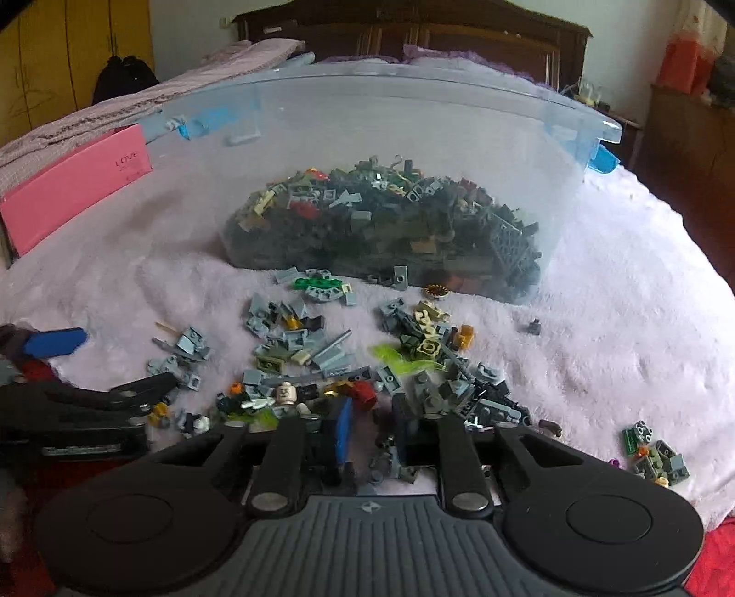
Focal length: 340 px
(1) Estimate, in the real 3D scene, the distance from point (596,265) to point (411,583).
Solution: 31.0 centimeters.
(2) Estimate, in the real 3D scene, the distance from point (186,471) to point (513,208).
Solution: 19.4 centimeters.
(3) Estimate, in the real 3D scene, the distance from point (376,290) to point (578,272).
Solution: 17.5 centimeters.
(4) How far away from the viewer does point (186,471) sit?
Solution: 6.1 centimeters.
